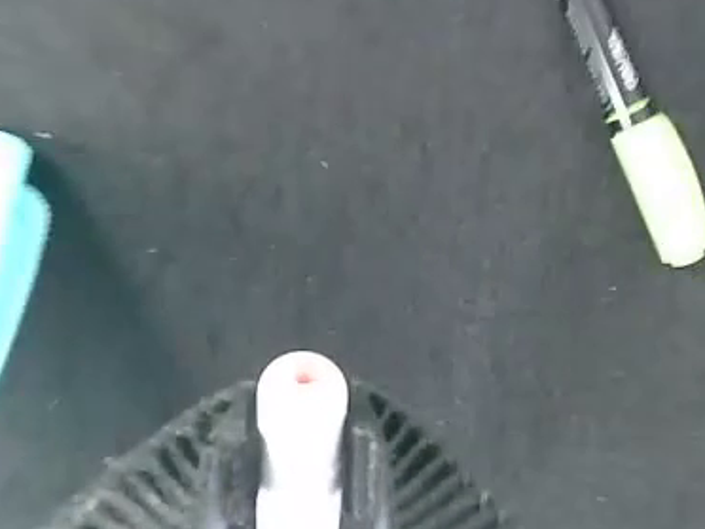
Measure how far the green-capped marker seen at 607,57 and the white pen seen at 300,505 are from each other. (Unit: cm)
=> 16.5 centimeters
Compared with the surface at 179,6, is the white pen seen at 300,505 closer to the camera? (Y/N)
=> Y
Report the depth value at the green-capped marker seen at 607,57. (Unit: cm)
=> It's about 24.0 centimeters away.
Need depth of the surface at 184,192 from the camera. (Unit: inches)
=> Somewhere near 10.3 inches.
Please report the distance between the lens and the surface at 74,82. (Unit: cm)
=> Roughly 26.1 centimeters from the viewpoint.
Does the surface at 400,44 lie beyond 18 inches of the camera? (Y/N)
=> N
